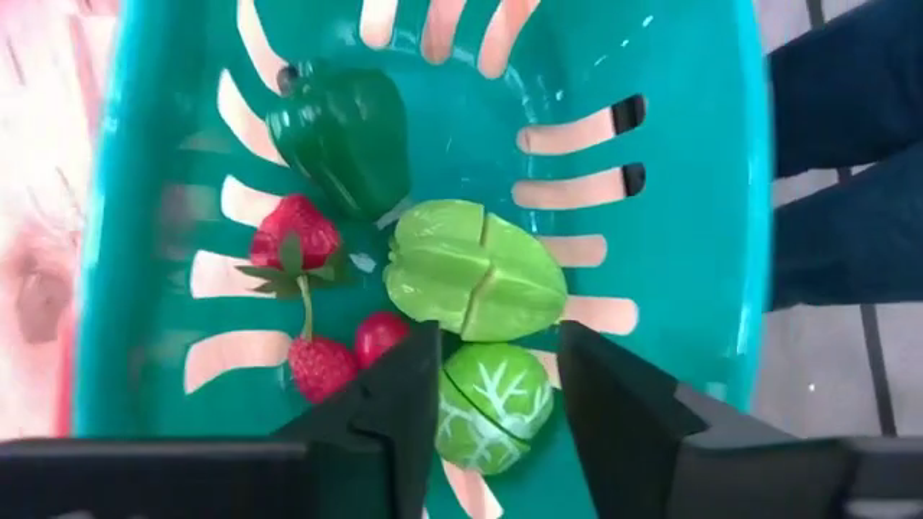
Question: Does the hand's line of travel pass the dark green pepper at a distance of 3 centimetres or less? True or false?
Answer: False.

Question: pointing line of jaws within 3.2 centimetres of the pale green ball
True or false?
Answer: False.

